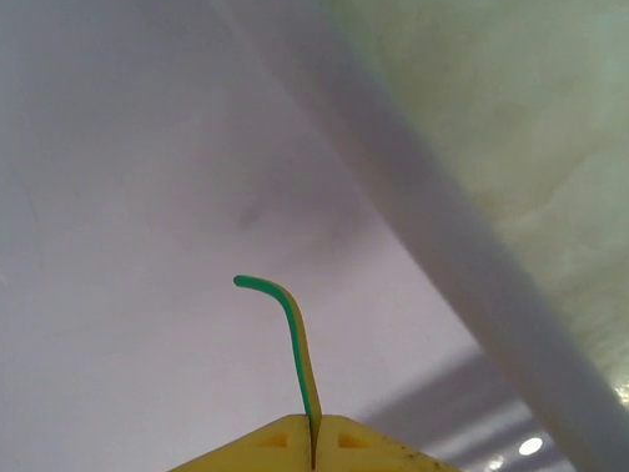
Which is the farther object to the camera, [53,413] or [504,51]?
[53,413]

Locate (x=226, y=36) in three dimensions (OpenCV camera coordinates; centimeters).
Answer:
(-2.1, -4.7, 11.7)

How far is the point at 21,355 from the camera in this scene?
0.159 metres

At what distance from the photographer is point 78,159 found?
135mm

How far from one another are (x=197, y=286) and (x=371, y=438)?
0.075 metres

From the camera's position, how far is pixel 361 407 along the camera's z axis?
136 millimetres

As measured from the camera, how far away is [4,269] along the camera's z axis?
0.151 meters

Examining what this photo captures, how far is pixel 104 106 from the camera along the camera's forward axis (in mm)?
129

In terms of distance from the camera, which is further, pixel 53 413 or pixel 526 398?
pixel 53 413

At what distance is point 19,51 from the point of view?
131mm

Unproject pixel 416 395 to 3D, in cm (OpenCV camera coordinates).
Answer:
(2.7, 4.3, 13.0)

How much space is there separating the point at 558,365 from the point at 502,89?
69mm

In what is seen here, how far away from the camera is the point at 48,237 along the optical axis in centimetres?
14.4

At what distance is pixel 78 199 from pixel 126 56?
42 millimetres

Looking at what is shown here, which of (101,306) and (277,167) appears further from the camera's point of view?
(101,306)

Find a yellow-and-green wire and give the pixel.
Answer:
[295,327]

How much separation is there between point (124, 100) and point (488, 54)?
0.089m

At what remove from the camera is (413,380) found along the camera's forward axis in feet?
0.425
